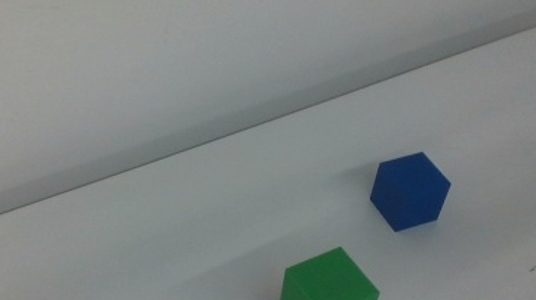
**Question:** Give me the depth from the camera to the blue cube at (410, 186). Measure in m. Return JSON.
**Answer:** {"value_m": 0.628}

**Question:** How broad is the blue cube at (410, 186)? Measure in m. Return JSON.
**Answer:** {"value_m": 0.074}

